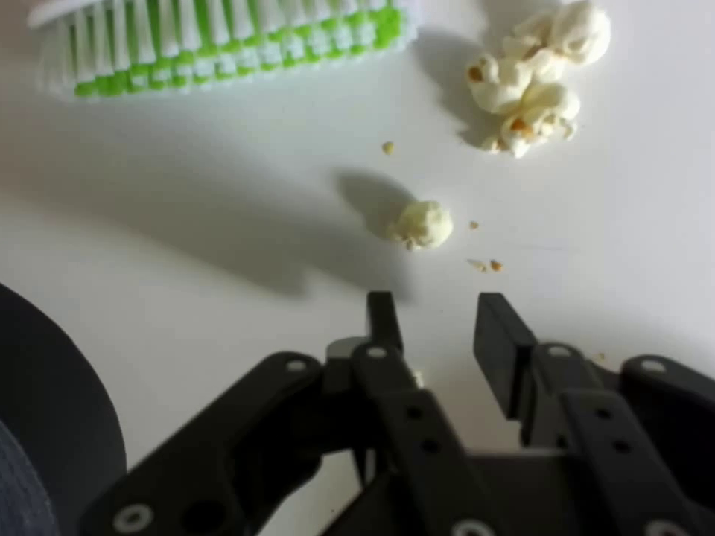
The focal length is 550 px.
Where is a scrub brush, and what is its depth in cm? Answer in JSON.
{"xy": [126, 47], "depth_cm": 13.6}
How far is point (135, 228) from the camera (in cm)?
18.2
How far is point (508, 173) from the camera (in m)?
0.175
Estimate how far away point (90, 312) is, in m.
0.189
